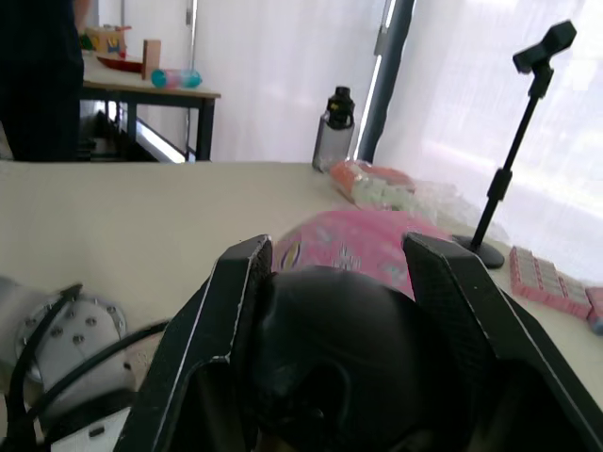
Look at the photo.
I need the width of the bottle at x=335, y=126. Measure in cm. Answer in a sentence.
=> Edge to edge, the bottle at x=335, y=126 spans 8.5 cm.
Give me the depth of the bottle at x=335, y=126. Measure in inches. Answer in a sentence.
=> The bottle at x=335, y=126 sits 35.2 in from the camera.
